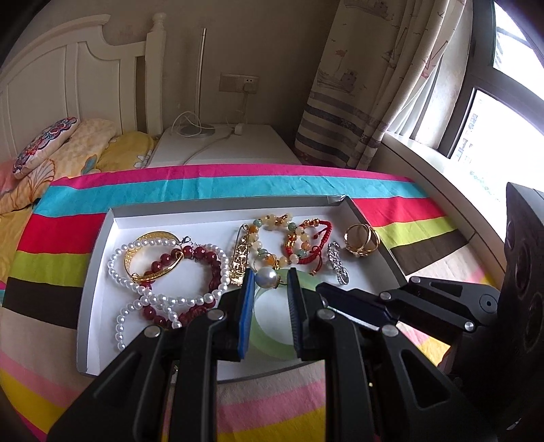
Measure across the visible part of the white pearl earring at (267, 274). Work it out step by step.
True size ≈ 1.4 cm
Endpoints: (267, 266), (267, 288)
Apparent size = 288 − 266 = 22 px
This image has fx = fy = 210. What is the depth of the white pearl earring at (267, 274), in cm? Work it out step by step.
Distance = focal length × true size ÷ apparent size = 210 × 1.4 ÷ 22 = 13.4 cm
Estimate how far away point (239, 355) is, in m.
0.067
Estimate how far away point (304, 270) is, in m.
0.203
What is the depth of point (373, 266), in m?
0.215
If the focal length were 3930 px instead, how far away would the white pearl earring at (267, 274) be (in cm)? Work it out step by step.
Distance = focal length × true size ÷ apparent size = 3930 × 1.4 ÷ 22 = 250.1 cm
